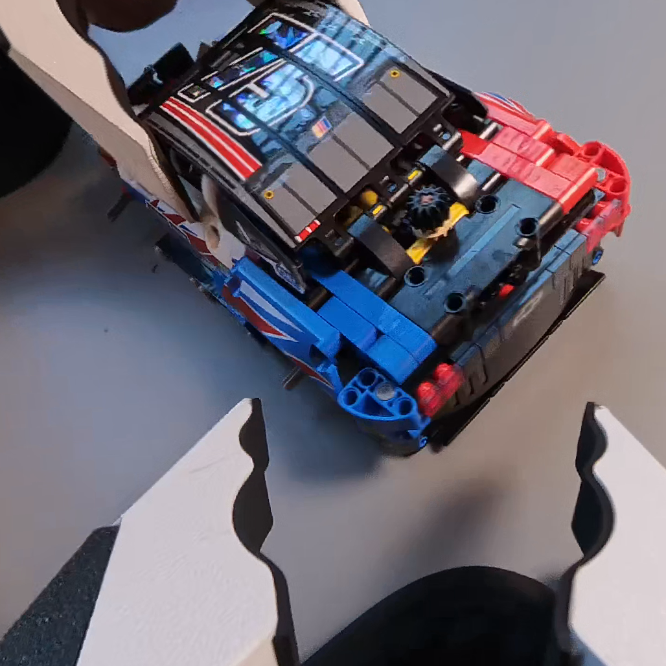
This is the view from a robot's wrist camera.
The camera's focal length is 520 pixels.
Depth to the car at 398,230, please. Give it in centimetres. Roughly 17 centimetres.
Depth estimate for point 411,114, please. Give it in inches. The camera is 7 inches from point 411,114.
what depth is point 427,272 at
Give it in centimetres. 16 centimetres, roughly.
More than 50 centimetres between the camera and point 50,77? nope
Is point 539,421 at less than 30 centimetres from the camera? yep
